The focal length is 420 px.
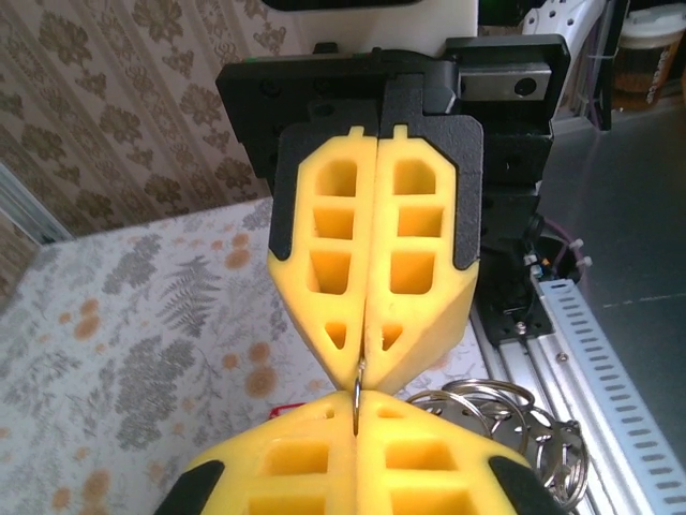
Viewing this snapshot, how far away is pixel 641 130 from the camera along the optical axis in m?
0.65

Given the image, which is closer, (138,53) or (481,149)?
(481,149)

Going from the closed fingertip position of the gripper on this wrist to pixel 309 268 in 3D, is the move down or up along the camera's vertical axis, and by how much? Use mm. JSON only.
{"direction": "up", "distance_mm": 32}

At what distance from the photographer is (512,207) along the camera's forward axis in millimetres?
146

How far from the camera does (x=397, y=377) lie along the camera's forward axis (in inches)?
3.80

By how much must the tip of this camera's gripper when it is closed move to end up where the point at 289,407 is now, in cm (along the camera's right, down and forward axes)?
(-6.5, 13.2, 37.2)

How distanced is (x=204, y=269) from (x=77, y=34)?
1.218ft

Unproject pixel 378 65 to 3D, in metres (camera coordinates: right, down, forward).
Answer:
(0.009, -0.056, 0.121)

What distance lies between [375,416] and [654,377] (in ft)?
1.50

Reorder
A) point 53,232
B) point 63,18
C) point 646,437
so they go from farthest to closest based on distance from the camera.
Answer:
point 53,232
point 63,18
point 646,437

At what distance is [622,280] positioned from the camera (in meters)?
0.49

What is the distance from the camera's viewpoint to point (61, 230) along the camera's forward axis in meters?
0.82

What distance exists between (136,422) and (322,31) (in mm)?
508

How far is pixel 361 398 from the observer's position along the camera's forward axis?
84 mm

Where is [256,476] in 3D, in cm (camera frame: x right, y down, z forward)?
(-1.3, 3.2, 6.1)

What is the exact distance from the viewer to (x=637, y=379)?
0.41 m

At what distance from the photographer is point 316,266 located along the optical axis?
10.5 centimetres

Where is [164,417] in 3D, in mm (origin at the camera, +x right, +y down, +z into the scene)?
(-214, 187, 487)

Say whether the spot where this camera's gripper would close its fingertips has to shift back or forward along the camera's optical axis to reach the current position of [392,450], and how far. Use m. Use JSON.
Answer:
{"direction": "back", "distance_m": 0.022}

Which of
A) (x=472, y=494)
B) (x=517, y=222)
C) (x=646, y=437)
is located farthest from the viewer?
(x=646, y=437)

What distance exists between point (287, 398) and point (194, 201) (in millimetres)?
485

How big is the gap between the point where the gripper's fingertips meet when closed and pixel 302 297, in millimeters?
28

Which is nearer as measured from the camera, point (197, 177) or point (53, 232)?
point (197, 177)

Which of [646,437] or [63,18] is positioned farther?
[63,18]

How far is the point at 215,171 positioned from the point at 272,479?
2.491ft

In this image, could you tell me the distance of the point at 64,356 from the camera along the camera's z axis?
0.58 m

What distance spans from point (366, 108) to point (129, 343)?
1.880 ft
